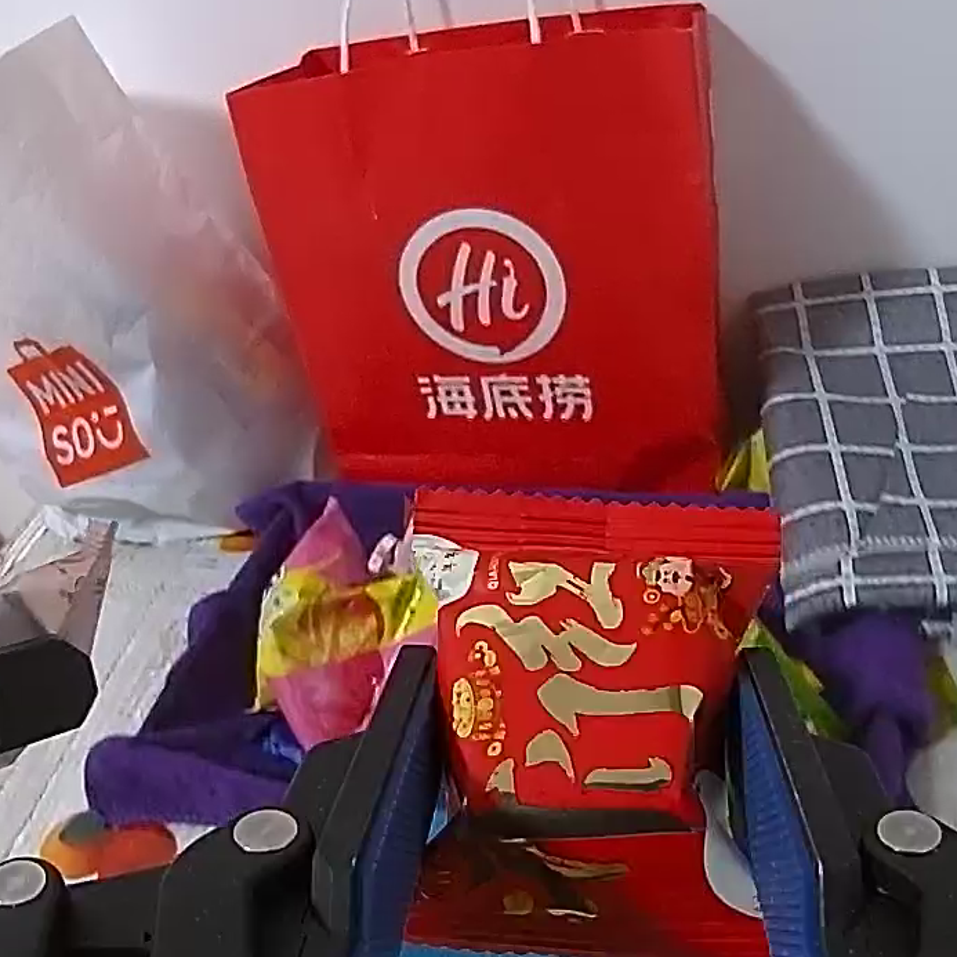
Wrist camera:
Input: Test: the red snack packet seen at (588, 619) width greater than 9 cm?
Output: No
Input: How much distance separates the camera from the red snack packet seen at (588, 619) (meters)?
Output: Roughly 0.110 m
